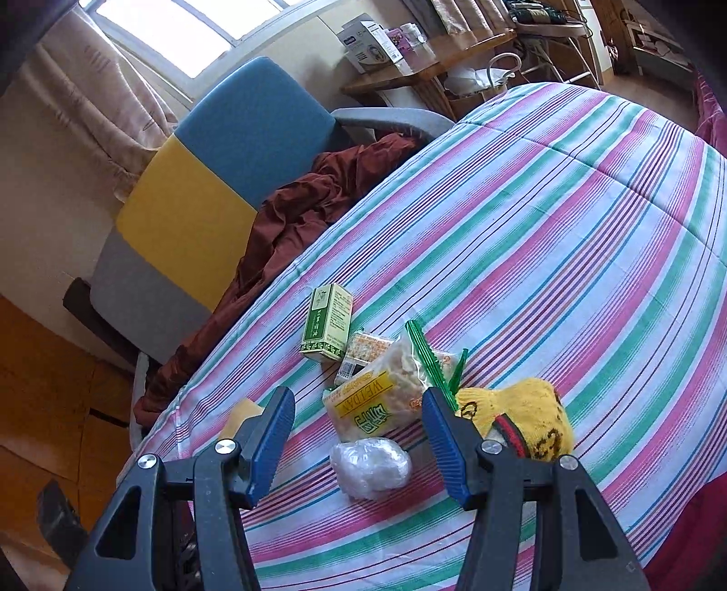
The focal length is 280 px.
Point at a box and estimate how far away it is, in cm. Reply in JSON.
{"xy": [324, 341], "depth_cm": 24.1}
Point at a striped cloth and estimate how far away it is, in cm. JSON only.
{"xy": [554, 238], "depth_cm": 18.4}
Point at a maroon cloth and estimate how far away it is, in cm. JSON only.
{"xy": [296, 214], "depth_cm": 51.0}
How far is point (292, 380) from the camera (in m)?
0.284
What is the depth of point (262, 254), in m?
0.487
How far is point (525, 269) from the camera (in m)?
0.192
